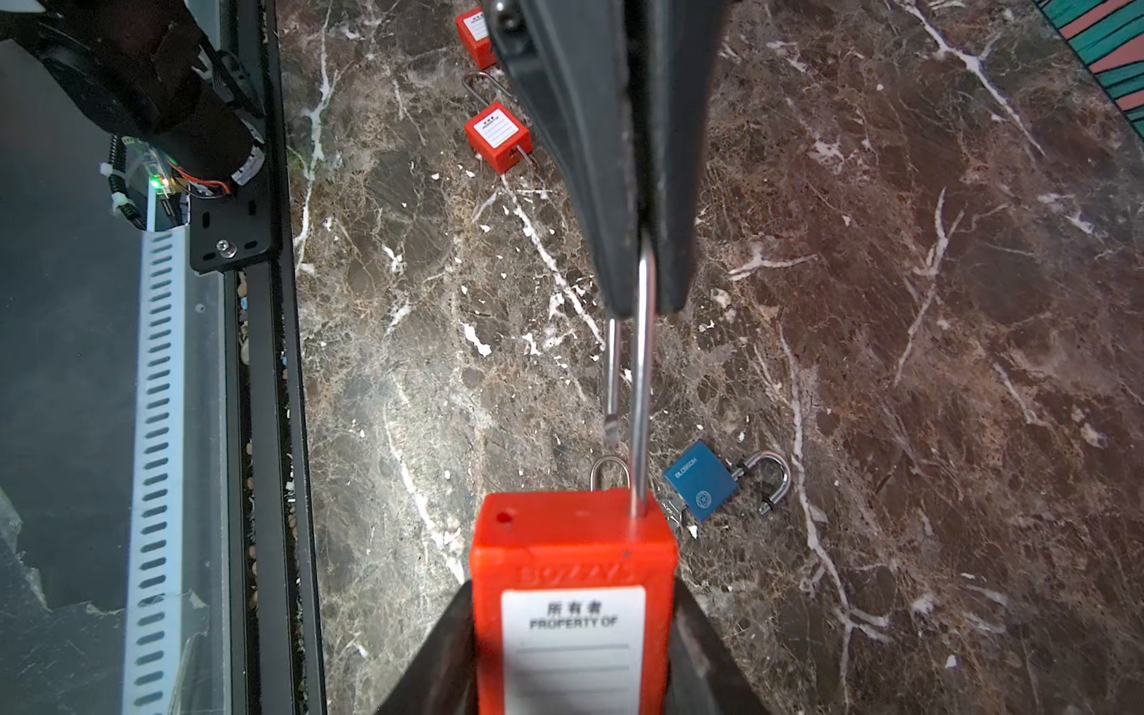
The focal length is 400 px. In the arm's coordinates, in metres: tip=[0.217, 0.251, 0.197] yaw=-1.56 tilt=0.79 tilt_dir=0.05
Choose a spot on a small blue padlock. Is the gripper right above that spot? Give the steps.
Small blue padlock: pixel (705, 482)
Spot straight below the gripper: (562, 598)
Offset right in the picture ≈ 0.086 m
Offset up in the picture ≈ 0.035 m
Picture right, in the arm's axes = (cos(yaw), sin(yaw)) = (cos(-1.56), sin(-1.56)) = (0.011, -1.000)
Picture up, in the arm's axes = (-sin(yaw), cos(yaw)) = (1.000, 0.011)
Move = offset right × picture right + offset up × picture up = 0.086 × (0.011, -1.000) + 0.035 × (1.000, 0.011) = (0.036, -0.086) m
Target = tip + move = (0.217, 0.251) + (0.036, -0.086) = (0.253, 0.165) m
Length of the move = √(0.036² + (-0.086)²) = 0.093 m
Lined up (within 0.02 m)? 0.093 ≥ 0.02, so no
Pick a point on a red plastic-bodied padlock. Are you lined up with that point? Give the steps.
Red plastic-bodied padlock: pixel (574, 567)
Spot straight below the gripper: (562, 598)
Offset right in the picture ≈ 0.003 m
Offset up in the picture ≈ 0.009 m
Picture right, in the arm's axes = (cos(yaw), sin(yaw)) = (cos(-1.56), sin(-1.56)) = (0.011, -1.000)
Picture up, in the arm's axes = (-sin(yaw), cos(yaw)) = (1.000, 0.011)
Move = offset right × picture right + offset up × picture up = 0.003 × (0.011, -1.000) + 0.009 × (1.000, 0.011) = (0.009, -0.003) m
Target = tip + move = (0.217, 0.251) + (0.009, -0.003) = (0.226, 0.248) m
Length of the move = √(0.009² + (-0.003)²) = 0.009 m
Lined up (within 0.02 m)? 0.009 < 0.02, so yes
